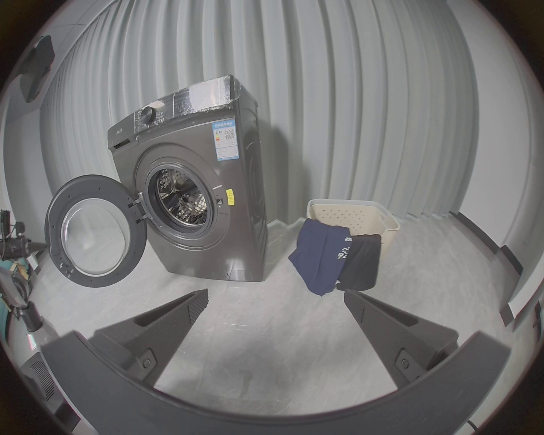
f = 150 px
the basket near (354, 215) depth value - 28.3 inches
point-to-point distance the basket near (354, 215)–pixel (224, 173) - 25.9 inches
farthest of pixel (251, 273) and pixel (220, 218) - pixel (251, 273)
